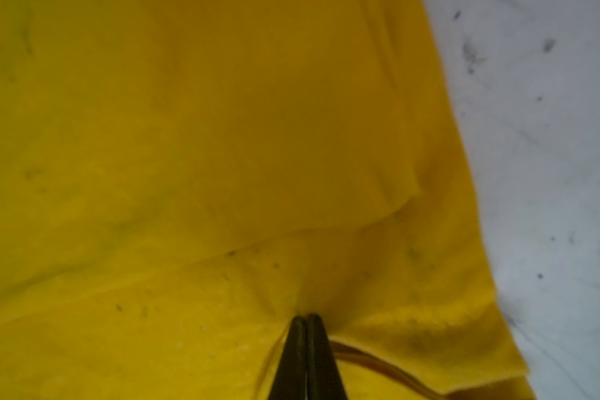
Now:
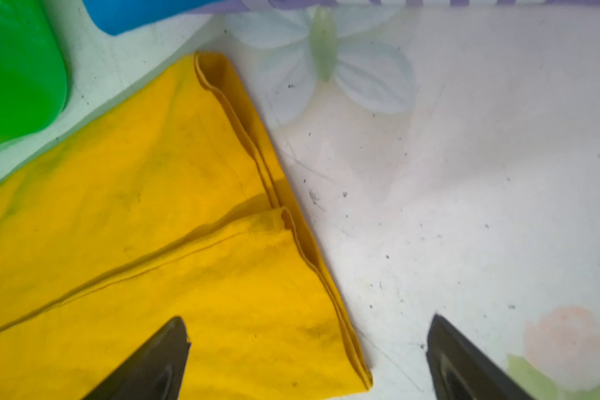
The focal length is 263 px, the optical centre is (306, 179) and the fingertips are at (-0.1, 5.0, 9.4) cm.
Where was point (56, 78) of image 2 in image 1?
out of view
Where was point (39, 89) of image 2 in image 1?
out of view
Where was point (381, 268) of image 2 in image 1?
[581, 206]
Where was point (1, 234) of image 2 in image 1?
out of view
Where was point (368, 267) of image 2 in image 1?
[556, 205]
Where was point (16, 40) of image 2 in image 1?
out of view
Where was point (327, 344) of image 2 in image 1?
[462, 358]
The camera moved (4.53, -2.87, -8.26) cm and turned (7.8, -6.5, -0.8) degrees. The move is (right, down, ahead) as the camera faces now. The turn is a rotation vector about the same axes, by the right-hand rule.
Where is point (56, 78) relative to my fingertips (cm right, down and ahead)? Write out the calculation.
In image 1: out of view, so can't triangulate
Depth by eye ≈ 15.1 cm
Right of the camera ≈ -14.4 cm
Down from the camera ≈ -5.5 cm
From the fingertips = (right, down, depth) − fingertips = (-14.4, -5.5, 15.1) − (-0.1, 5.0, 9.4) = (-14.3, -10.5, 5.7) cm
Between the fingers? no
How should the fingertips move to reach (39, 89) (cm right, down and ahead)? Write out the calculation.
In image 1: out of view, so can't triangulate
Depth by eye ≈ 14.3 cm
Right of the camera ≈ -14.5 cm
Down from the camera ≈ -4.7 cm
From the fingertips = (right, down, depth) − fingertips = (-14.5, -4.7, 14.3) − (-0.1, 5.0, 9.4) = (-14.4, -9.7, 4.9) cm
Between the fingers? no
